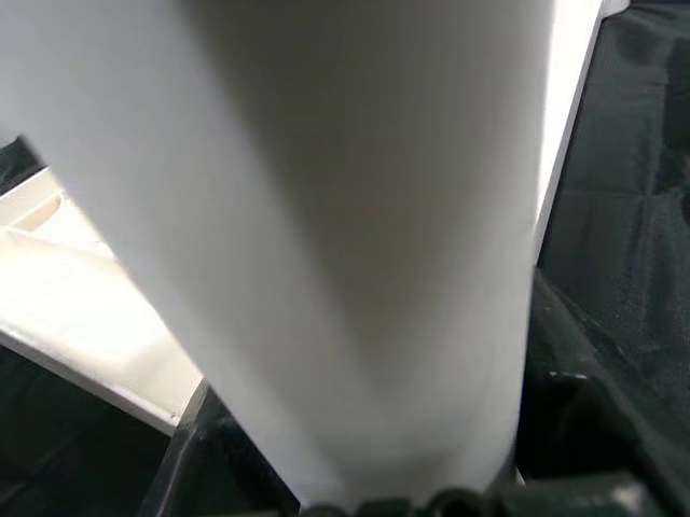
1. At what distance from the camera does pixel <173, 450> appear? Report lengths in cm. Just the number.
6.6
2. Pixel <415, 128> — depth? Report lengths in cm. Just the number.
4.9
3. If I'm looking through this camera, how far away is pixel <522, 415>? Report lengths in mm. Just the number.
66
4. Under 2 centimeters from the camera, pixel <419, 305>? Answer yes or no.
No
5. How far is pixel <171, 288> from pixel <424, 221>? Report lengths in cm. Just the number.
3.5
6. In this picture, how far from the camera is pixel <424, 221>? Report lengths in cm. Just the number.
5.4
